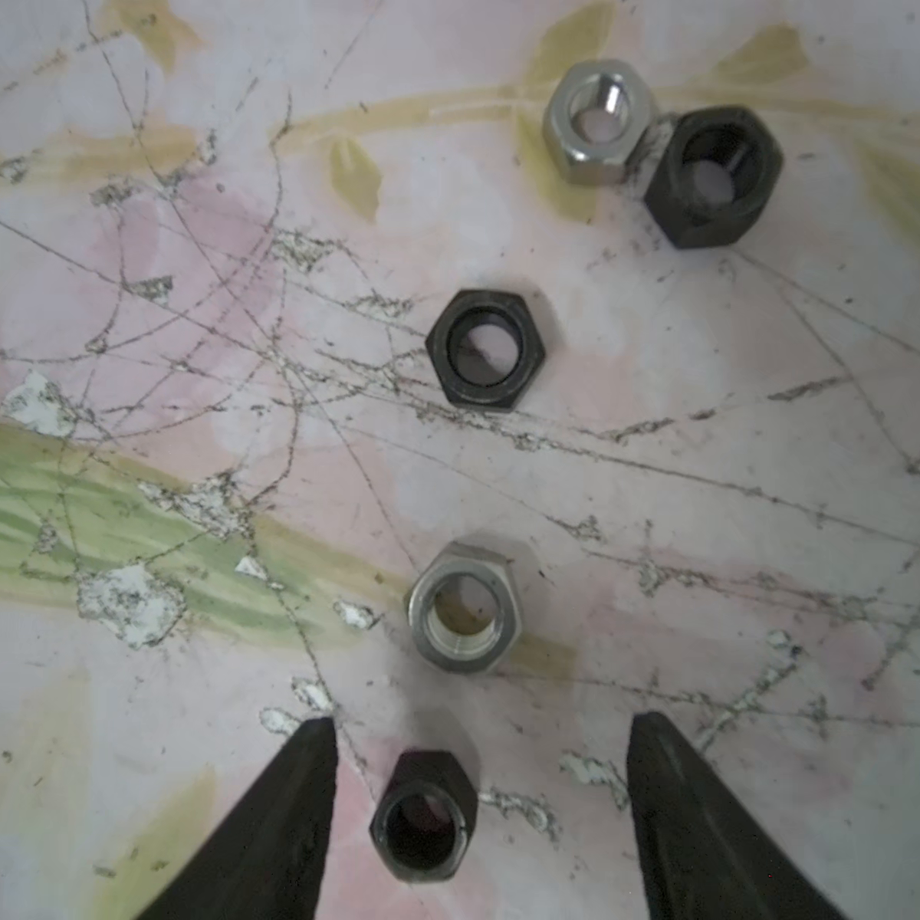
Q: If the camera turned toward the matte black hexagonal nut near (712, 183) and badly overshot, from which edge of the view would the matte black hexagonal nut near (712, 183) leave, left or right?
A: Left
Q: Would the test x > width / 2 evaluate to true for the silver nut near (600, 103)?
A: Yes
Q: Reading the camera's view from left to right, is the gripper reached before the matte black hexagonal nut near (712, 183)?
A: Yes
